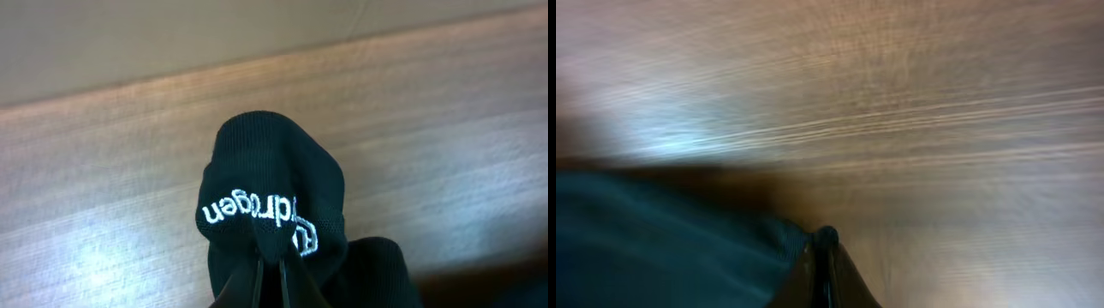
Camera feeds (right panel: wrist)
I'd like the distance from the camera to the shirt @ (668, 248). Roughly is fine. Don't use digits.
One hundred eighty-four millimetres.
Which sits in front relative to the camera, the surface at (683, 262) or the surface at (843, 36)?
The surface at (843, 36).
How far is the surface at (683, 262) from the surface at (990, 201)? Roughly is fine. Don't use digits.
One hundred ninety-five millimetres.
What distance separates the surface at (694, 201) from the camera? Roughly is fine. Don't use digits.
One hundred seventy-eight millimetres.
How far away from the viewer does the surface at (990, 201) sit? Roughly is fine. Don't use digits.
One hundred fifty-two millimetres.
Would you say the surface at (1076, 100) lies more than 280 millimetres from where the camera is? True or false?
False.
What's the distance to the surface at (1009, 249) from the camera position? Roughly is fine. Don't use digits.
One hundred fifty-two millimetres.
For this image, determine the depth of the surface at (1029, 294). Roughly is fine. Don't use digits.
One hundred fifty-three millimetres.
